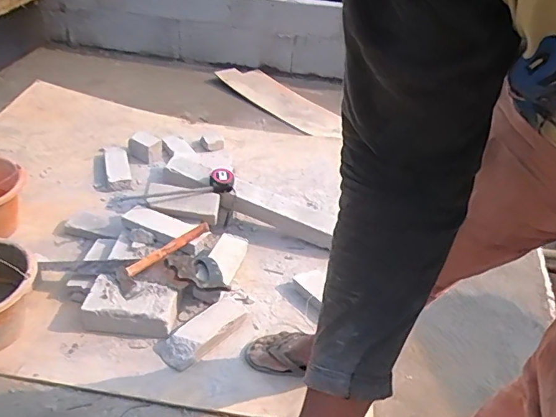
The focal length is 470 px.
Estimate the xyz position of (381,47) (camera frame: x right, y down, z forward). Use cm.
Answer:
(6.2, -9.6, 27.9)

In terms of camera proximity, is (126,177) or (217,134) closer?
(126,177)

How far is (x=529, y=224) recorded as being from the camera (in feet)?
1.806

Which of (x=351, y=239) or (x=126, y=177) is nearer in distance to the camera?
(x=351, y=239)

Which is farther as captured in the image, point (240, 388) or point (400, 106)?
point (240, 388)

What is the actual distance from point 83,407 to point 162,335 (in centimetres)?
22.0

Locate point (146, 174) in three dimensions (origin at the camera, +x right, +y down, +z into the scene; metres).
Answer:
(-0.498, -0.129, 1.775)

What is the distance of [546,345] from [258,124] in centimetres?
180.3

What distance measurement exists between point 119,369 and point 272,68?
212.9 cm

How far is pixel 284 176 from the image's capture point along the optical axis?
1.792 meters

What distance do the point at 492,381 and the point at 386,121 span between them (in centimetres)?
111.7

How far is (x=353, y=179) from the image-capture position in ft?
1.225

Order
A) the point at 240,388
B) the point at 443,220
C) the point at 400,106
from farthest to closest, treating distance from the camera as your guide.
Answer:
the point at 240,388
the point at 443,220
the point at 400,106

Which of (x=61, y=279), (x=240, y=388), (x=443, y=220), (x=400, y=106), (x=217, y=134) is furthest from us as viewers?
(x=217, y=134)

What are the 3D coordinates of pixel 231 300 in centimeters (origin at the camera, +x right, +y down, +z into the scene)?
(-12.1, 24.3, 122.6)

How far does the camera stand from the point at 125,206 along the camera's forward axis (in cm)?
152.5

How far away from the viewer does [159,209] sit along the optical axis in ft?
4.539

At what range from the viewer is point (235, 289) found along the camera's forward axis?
4.170 ft

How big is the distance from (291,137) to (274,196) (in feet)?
2.301

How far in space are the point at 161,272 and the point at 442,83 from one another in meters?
1.025

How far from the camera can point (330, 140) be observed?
80.91 inches

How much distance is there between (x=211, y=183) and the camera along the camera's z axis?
1408 millimetres

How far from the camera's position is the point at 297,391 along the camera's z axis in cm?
102.7
